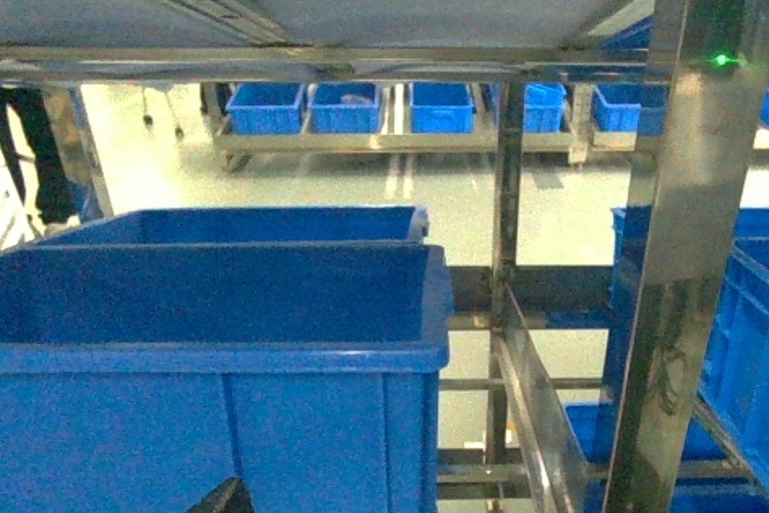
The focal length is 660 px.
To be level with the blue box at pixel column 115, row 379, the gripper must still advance 26.3 cm.
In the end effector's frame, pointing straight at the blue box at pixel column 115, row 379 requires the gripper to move down.
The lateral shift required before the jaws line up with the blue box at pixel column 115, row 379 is 22.6 cm left.
